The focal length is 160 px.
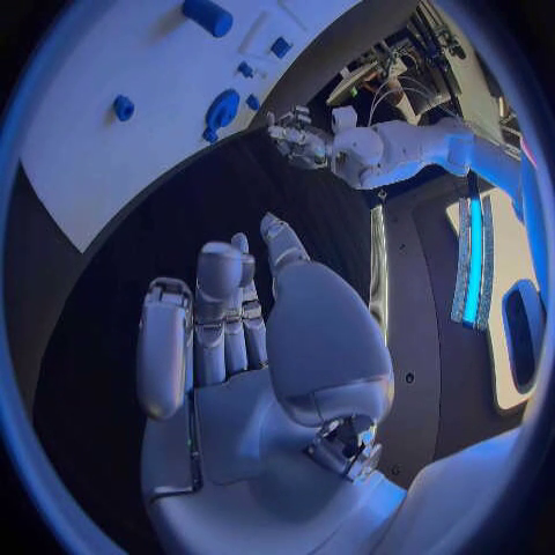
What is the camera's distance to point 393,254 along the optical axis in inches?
67.39

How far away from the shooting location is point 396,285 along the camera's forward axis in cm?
151.7

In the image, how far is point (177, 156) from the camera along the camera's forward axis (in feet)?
0.615

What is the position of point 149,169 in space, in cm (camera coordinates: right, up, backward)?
(-16.6, 11.6, -15.0)

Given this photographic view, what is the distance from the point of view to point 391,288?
5.076 ft

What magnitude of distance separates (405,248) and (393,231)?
348 mm

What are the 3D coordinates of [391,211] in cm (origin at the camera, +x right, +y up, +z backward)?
(194.5, 87.8, -205.4)

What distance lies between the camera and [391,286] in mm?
1561

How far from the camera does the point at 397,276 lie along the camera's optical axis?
1.547m

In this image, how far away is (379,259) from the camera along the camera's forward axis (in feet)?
6.092

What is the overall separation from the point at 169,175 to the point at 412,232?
250.7 centimetres

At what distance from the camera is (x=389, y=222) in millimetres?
2006

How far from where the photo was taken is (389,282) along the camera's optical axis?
5.268 ft

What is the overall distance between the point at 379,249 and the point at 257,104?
2.322 metres

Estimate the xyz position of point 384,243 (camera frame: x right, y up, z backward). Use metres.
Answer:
(1.612, 0.396, -1.913)

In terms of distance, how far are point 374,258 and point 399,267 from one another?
41.1 centimetres
